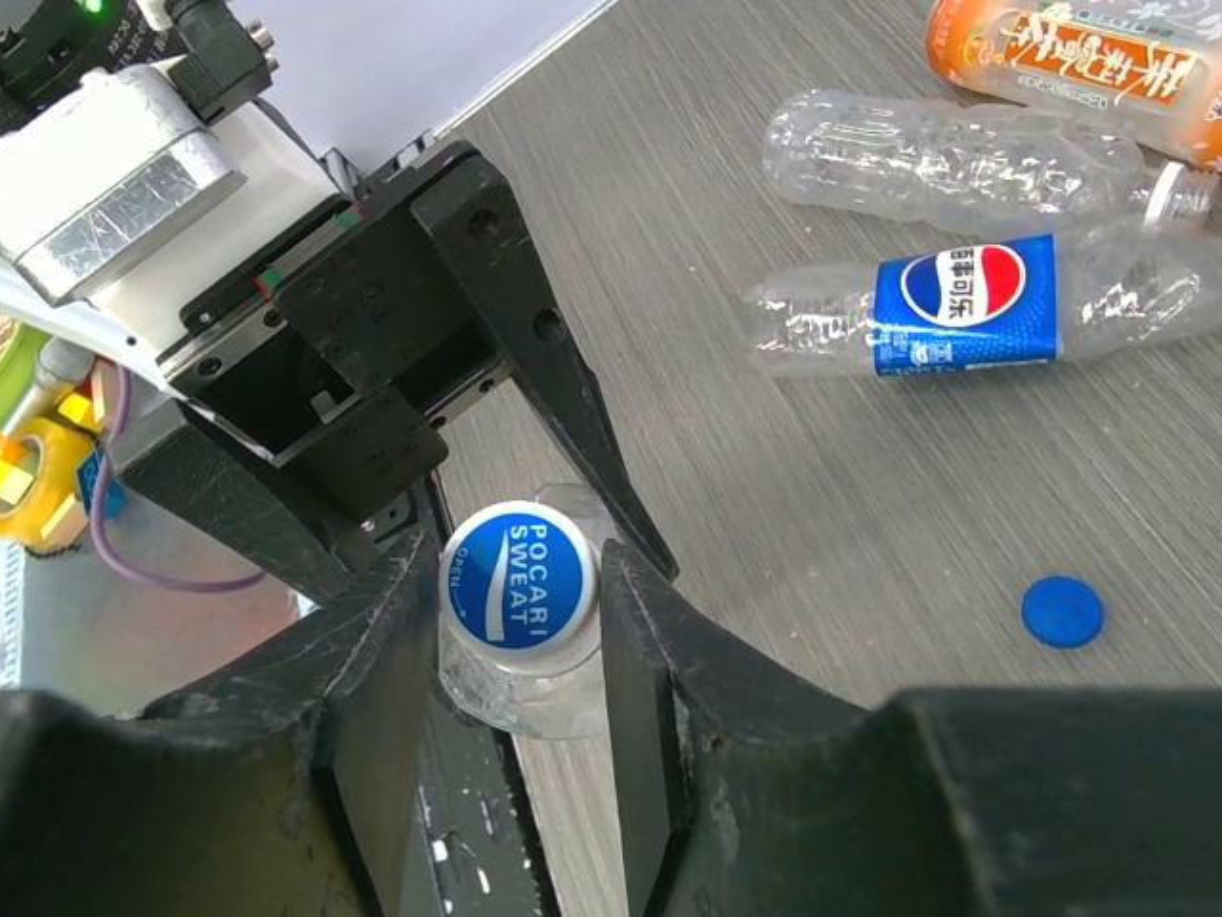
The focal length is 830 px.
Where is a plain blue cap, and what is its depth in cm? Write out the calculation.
Location: (1064, 612)
Endpoints: (1063, 577), (1063, 648)
Span in pixels = 648 − 577 = 71 px
True span ≈ 3.0 cm
Distance = focal length × true span / span in pixels = 830 × 3.0 / 71 = 35.1 cm
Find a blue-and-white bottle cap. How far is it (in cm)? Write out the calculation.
Location: (518, 554)
Endpoints: (517, 501), (517, 660)
Span in pixels = 660 − 501 = 159 px
True span ≈ 2.8 cm
Distance = focal length × true span / span in pixels = 830 × 2.8 / 159 = 14.6 cm
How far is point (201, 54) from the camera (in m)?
0.14
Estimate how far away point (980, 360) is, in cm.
37.5
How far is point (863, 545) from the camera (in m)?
0.41
